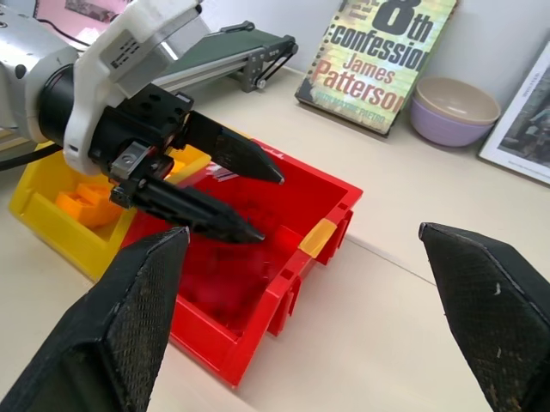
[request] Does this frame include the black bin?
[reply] nope
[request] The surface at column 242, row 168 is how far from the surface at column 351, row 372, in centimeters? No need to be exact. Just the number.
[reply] 17
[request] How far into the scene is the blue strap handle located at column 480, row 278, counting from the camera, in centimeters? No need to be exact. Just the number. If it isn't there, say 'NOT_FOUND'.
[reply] NOT_FOUND
